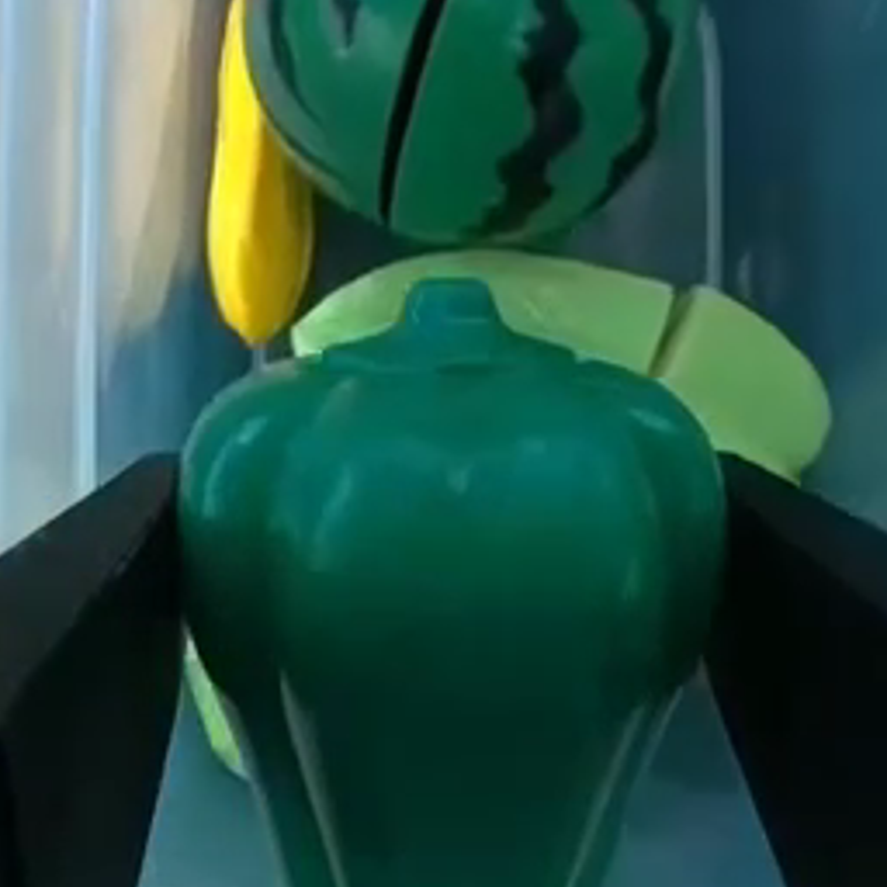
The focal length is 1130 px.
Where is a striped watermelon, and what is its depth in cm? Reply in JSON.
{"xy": [469, 32], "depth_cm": 13.2}
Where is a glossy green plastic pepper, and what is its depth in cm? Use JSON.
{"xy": [455, 504], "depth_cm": 8.3}
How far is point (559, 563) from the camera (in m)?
0.082
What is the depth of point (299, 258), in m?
0.181
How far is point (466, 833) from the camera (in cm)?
8.7
